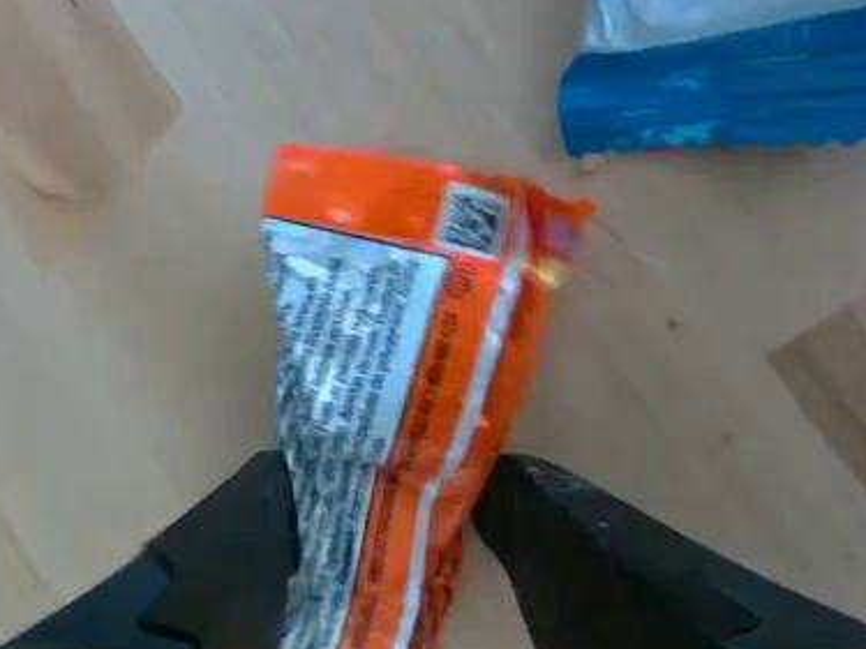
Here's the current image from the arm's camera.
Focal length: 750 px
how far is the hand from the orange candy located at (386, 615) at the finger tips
approximately 18 mm
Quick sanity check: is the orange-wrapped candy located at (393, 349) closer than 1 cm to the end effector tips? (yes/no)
no
